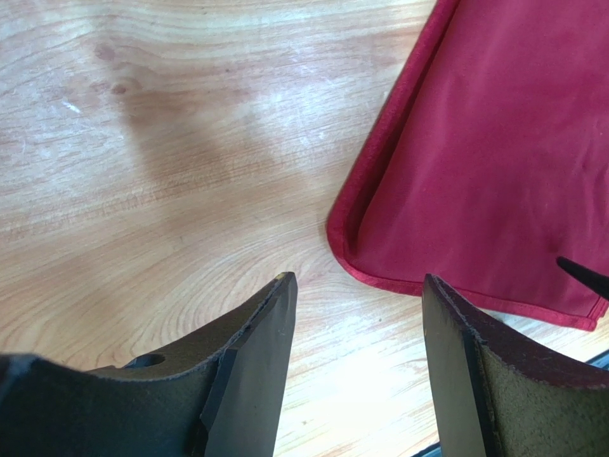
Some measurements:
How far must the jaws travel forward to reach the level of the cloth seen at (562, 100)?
11.3 cm
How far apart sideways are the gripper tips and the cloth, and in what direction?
10.6 cm right
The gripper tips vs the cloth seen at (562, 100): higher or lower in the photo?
lower
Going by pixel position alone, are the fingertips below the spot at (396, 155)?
yes
